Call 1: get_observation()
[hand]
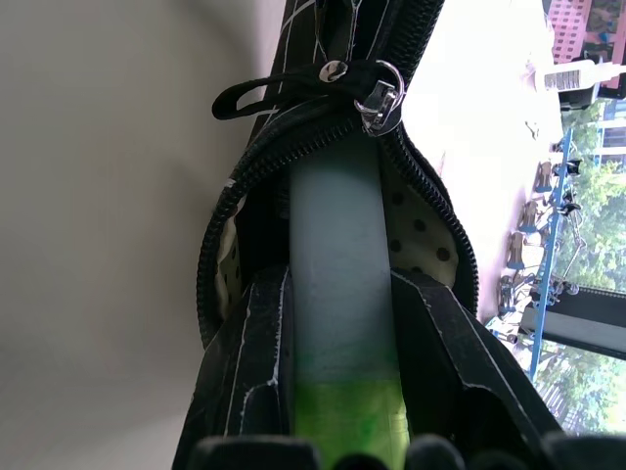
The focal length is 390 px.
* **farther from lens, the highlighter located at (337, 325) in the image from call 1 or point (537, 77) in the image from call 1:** Point (537, 77) in the image from call 1.
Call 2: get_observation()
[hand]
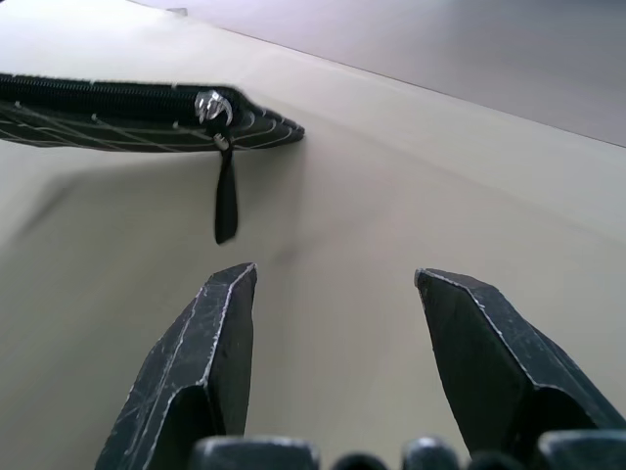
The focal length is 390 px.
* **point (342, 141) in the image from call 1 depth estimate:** 4 inches.
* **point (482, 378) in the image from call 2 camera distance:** 3 inches.
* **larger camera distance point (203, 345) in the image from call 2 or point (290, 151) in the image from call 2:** Point (290, 151) in the image from call 2.
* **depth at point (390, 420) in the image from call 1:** 3 inches.
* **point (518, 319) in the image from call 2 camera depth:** 3 inches.
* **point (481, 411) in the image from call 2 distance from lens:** 3 inches.
